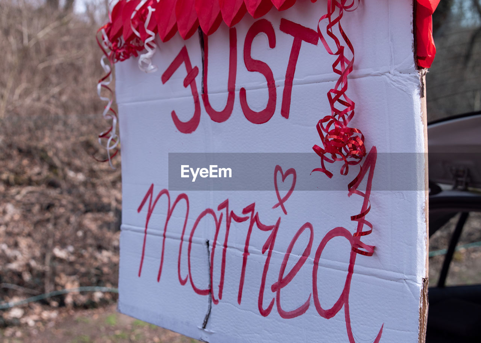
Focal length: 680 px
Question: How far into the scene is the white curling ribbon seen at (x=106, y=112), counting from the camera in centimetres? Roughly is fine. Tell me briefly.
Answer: Estimated at 129 centimetres.

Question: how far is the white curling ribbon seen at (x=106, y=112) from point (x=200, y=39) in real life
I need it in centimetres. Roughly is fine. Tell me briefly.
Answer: Around 26 centimetres.

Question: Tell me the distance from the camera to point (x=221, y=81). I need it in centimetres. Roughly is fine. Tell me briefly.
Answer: 113 centimetres or so.

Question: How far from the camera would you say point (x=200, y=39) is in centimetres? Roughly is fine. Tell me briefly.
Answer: Approximately 116 centimetres.

